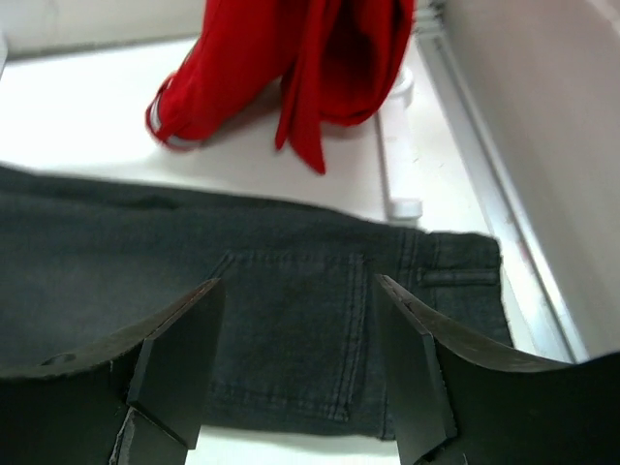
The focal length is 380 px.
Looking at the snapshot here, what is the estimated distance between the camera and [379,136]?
429mm

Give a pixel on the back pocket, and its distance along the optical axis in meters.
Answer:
(292, 321), 0.297 meters

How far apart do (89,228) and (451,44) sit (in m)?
0.494

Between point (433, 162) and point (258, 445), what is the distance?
31.3 cm

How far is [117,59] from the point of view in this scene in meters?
0.540

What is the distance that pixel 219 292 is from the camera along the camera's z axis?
0.141 metres

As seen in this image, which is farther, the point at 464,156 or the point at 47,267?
the point at 464,156

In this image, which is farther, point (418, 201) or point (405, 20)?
point (418, 201)

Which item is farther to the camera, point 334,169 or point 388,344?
point 334,169

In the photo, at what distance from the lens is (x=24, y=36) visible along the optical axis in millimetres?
557

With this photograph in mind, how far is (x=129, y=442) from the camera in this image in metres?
0.073

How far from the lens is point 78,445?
6.1cm

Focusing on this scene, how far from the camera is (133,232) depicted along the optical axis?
352mm

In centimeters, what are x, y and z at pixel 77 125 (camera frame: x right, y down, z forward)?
(-29.4, -13.8, 47.6)

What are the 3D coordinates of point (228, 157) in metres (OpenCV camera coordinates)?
(-0.094, -0.087, 0.430)

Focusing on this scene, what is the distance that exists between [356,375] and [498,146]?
305mm

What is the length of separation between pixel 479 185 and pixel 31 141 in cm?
52.8

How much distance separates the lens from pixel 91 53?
1.819ft
